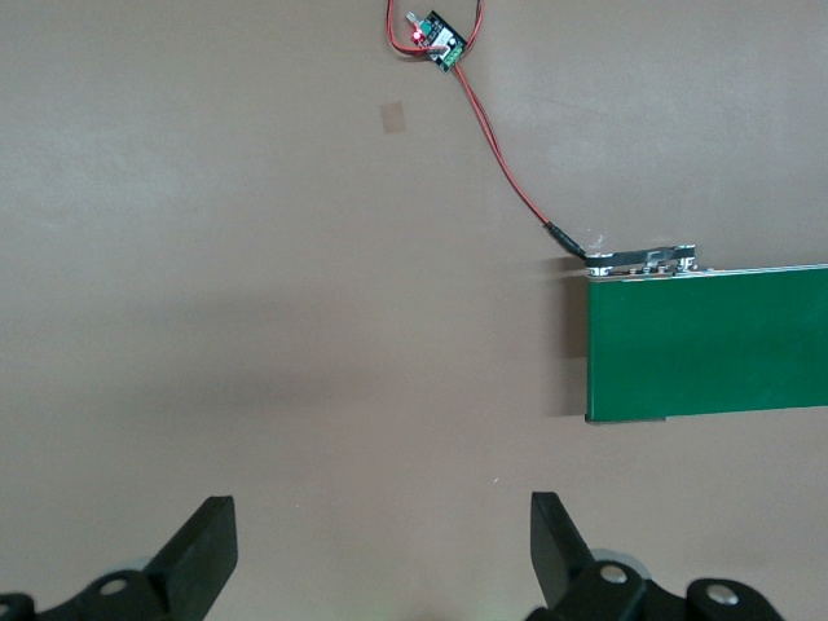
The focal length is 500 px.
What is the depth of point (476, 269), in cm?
56.1
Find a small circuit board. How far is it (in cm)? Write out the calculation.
Location: (432, 32)
Edge pixels: (424, 47), (447, 24)
Size in pixels = sqrt((447 - 424)^2 + (47 - 24)^2) = 33 px
Real size: about 3.1 cm
Depth = focal length * real size / size in pixels = 500 * 3.1 / 33 = 47.0 cm
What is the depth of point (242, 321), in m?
0.572
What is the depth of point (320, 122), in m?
0.526
